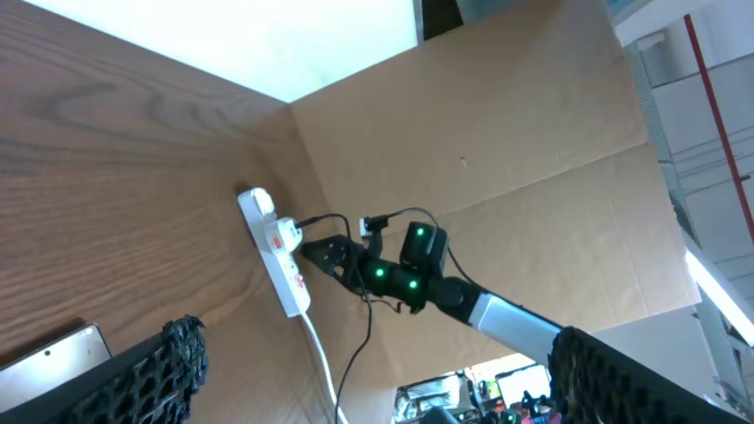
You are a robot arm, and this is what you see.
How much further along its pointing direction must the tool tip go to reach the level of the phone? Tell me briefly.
Close to 12.4 cm.
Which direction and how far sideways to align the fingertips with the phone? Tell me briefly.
Just about 21.4 cm left.
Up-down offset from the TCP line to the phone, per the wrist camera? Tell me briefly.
Approximately 13.5 cm down.
